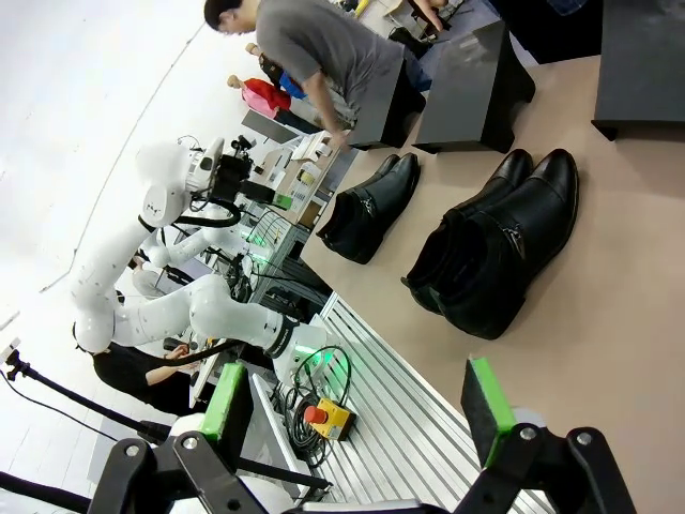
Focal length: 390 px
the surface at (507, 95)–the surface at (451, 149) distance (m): 0.2
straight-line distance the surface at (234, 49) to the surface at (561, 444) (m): 4.0
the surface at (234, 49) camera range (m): 3.3
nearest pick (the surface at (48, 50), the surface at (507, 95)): surface at (507, 95)
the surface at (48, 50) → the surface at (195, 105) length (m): 1.8
